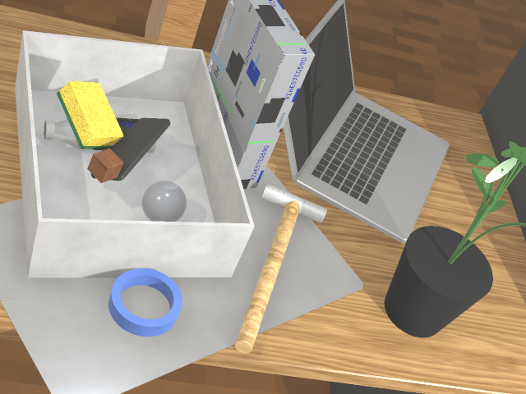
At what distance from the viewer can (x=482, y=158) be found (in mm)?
1087

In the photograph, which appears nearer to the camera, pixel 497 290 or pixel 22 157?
pixel 22 157

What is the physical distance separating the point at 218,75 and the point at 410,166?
0.426 meters

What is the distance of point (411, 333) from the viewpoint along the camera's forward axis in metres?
1.307

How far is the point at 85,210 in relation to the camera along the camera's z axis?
4.183 ft

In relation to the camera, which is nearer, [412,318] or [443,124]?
[412,318]

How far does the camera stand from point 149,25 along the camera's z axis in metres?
3.082

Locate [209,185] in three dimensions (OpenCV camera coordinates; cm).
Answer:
(-8.8, -1.9, 137.3)

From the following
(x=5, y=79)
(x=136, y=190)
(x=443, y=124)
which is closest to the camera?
(x=136, y=190)

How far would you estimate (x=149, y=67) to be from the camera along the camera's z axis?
1.444m

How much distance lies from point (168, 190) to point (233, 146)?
0.163 m

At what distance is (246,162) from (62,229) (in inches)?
14.35

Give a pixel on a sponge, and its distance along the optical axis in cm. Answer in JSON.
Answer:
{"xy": [89, 114], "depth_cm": 127.7}

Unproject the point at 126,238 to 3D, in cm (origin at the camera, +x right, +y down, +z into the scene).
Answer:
(-18.7, 5.7, 114.9)

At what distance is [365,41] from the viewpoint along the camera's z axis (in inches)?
145.50

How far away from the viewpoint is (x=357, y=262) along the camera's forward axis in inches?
54.54

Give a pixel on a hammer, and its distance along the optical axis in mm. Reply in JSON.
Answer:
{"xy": [274, 258], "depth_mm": 1297}

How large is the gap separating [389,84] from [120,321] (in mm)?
2557

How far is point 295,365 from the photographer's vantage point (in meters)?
1.205
